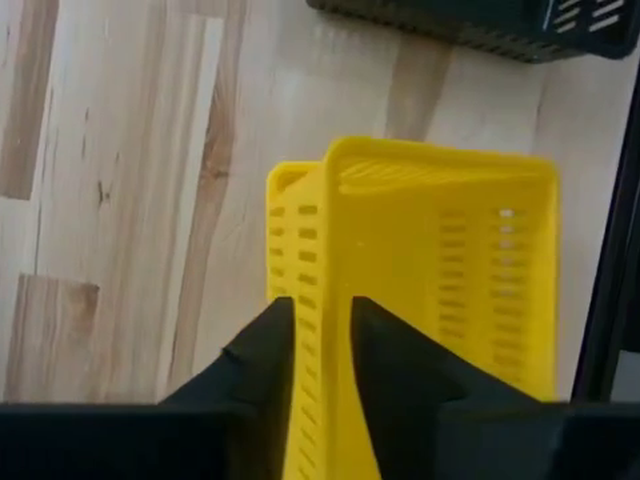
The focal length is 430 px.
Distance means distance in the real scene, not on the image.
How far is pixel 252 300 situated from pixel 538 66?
0.212m

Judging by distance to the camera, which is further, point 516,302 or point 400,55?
point 400,55

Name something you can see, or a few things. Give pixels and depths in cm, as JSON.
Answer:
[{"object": "yellow basket", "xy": [444, 267], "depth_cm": 20.6}]

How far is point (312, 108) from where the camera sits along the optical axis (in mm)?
244

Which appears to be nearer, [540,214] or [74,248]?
[540,214]

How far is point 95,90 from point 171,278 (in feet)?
0.370

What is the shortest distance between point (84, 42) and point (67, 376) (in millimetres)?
190

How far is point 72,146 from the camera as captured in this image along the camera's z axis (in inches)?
9.09

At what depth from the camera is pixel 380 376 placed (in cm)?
7.9

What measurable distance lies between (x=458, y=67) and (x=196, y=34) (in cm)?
14.8

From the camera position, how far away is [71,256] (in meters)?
0.235

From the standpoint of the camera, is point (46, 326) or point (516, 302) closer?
point (516, 302)

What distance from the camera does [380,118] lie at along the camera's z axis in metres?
0.248

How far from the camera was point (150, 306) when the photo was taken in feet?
0.792

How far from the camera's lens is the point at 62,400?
23.9cm

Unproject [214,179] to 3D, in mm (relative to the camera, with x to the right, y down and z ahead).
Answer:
(-60, -34, 241)

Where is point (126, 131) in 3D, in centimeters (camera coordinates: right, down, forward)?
(-10.8, -6.1, 23.4)

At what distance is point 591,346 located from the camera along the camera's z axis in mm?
270
